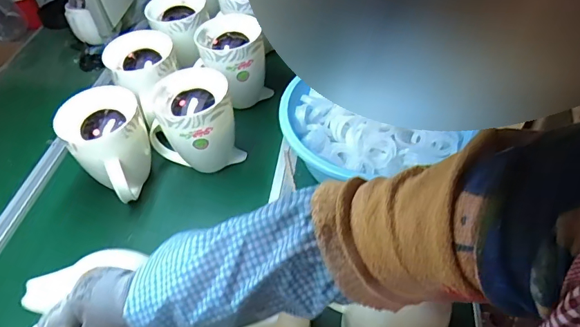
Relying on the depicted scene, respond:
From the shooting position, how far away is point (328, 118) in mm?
894

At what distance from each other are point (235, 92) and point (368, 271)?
735 millimetres

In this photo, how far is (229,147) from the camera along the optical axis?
91.9 cm

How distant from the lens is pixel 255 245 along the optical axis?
0.378 meters

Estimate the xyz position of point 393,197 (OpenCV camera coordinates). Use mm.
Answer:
(80, 26, 336)

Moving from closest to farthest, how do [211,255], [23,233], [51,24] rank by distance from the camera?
[211,255] < [23,233] < [51,24]

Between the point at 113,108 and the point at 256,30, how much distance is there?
384 millimetres

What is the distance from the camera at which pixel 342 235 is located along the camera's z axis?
0.347 m

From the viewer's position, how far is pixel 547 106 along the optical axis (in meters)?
1.456

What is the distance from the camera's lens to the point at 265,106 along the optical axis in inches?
43.42

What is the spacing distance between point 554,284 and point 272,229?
208 mm

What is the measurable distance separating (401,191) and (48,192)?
69.0 centimetres

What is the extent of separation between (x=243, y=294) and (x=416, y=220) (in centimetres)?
16.1

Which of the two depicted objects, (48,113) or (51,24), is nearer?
(48,113)

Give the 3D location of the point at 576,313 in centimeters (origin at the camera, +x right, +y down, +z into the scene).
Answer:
(16.1, 8.5, 24.8)

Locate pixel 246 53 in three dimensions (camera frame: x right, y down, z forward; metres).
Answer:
(-0.096, -0.242, 0.952)

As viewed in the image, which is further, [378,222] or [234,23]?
[234,23]

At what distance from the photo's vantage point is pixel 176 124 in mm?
796

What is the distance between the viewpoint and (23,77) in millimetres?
1193

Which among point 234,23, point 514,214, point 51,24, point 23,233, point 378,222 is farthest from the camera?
point 51,24

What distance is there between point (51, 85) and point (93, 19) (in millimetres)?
226

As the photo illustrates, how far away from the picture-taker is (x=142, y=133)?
2.878ft
